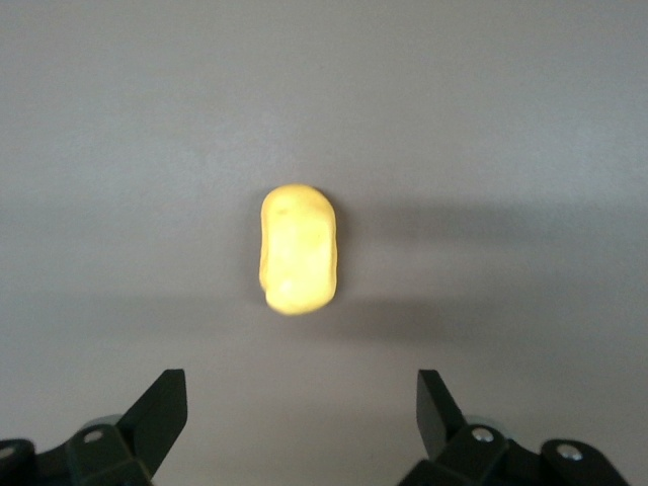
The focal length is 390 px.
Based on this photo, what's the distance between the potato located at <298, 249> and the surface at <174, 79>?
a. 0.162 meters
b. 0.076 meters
a.
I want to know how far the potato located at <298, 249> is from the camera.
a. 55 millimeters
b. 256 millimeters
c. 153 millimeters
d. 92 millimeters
b.
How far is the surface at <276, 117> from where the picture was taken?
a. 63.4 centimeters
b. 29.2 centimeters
b.
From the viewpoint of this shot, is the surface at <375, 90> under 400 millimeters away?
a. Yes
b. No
a.
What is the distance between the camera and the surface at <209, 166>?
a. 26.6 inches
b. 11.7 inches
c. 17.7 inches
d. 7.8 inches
b.
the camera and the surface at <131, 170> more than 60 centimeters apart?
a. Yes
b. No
b.
